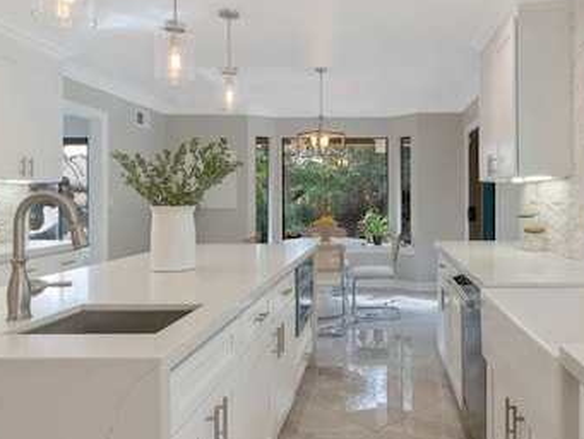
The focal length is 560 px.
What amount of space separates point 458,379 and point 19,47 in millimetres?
4021

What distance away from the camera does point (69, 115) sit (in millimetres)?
6549

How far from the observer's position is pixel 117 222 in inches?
258

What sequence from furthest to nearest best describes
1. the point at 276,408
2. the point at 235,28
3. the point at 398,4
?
the point at 235,28
the point at 398,4
the point at 276,408

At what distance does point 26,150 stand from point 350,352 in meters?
3.01

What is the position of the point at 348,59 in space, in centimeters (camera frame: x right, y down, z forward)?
(53, -148, 509)

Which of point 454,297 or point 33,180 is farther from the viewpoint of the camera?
point 33,180

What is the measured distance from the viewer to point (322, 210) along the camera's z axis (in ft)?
27.7

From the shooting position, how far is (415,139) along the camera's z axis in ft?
25.1

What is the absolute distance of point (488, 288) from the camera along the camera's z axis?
218cm

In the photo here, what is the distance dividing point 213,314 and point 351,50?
3596 mm

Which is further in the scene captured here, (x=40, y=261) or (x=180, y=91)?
(x=180, y=91)

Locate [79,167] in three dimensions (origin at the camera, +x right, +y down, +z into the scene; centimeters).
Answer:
(-237, -62, 690)

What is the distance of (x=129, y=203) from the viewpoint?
6834 millimetres

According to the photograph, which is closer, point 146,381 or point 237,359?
point 146,381

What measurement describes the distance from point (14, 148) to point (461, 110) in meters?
5.23

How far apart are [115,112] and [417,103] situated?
3660 millimetres

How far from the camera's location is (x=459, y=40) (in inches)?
168

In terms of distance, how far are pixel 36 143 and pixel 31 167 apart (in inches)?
8.1

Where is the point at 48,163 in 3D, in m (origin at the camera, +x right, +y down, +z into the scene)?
(-1.95, -0.47, 4.99)

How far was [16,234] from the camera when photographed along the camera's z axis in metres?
1.72

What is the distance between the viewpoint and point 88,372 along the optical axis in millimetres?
1315

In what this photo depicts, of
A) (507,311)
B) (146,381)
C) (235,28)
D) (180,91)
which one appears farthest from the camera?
(180,91)
